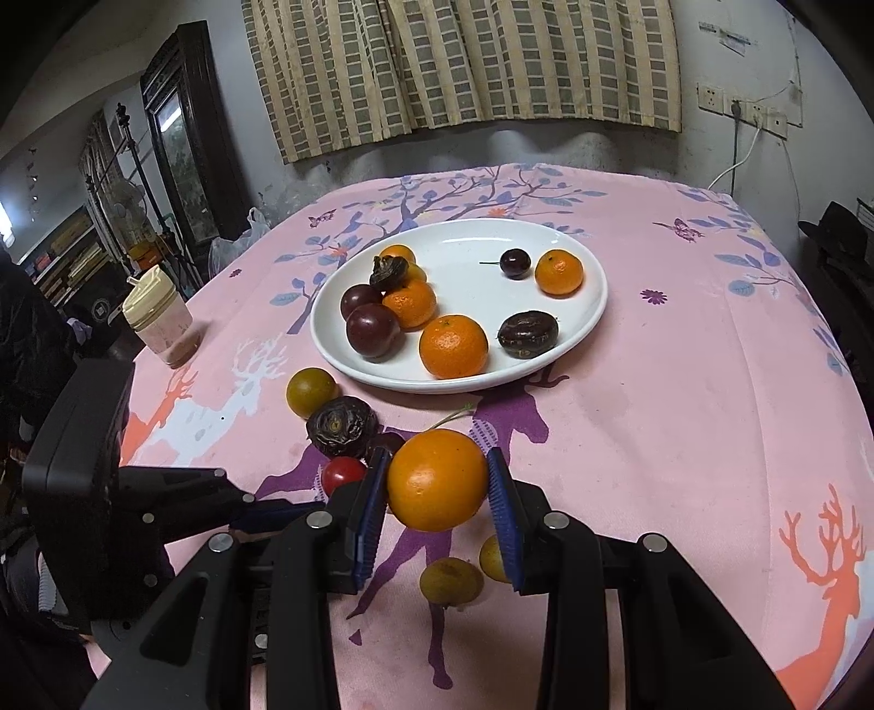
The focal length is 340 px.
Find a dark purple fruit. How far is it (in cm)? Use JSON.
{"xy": [371, 326], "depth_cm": 24.0}
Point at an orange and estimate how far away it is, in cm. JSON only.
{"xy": [438, 474], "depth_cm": 10.3}
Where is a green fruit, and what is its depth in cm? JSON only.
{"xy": [450, 580], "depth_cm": 13.0}
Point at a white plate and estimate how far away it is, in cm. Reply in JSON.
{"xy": [450, 250], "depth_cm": 36.2}
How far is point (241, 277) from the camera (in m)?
0.479
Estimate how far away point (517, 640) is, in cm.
11.8
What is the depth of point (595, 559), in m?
0.061
